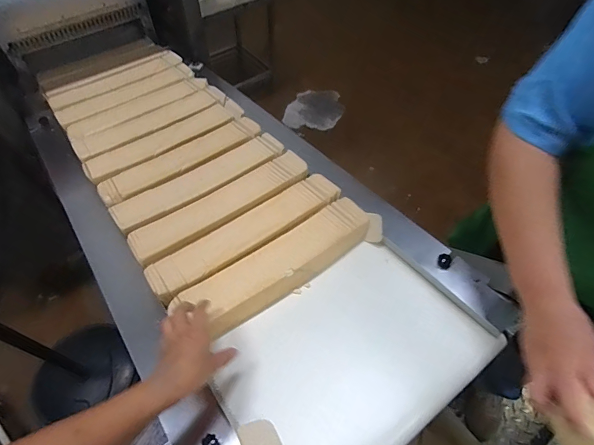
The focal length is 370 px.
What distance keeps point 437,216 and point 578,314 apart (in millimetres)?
1583

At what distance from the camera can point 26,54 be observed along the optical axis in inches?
44.50

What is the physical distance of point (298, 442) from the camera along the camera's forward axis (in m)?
0.534

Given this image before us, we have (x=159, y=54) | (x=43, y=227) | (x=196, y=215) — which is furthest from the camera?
(x=43, y=227)

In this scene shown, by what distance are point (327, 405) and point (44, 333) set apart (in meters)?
1.665

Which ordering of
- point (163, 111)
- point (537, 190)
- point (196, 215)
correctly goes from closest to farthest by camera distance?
point (537, 190) → point (196, 215) → point (163, 111)

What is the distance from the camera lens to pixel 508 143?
1.640 ft

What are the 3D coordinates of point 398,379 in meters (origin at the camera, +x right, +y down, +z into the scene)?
(0.158, 0.244, 0.580)

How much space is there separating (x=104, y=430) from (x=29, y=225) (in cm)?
138.3

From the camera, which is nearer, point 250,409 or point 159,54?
point 250,409

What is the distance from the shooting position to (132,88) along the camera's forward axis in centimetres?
107.6

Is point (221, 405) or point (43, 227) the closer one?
point (221, 405)

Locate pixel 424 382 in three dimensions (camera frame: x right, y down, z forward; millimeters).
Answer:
(194, 244, 568)

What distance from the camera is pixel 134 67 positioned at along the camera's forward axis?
1157 millimetres

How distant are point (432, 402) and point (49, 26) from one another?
4.432ft

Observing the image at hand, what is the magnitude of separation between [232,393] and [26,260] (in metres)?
1.381

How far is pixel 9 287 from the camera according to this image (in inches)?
59.50

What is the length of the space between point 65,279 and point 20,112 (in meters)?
0.770

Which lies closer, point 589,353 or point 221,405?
point 589,353

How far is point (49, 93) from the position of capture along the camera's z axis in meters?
1.079

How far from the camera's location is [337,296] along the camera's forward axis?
2.160ft

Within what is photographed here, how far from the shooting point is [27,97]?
1.238m

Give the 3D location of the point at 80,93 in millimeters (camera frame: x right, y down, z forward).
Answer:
(-615, -367, 1061)
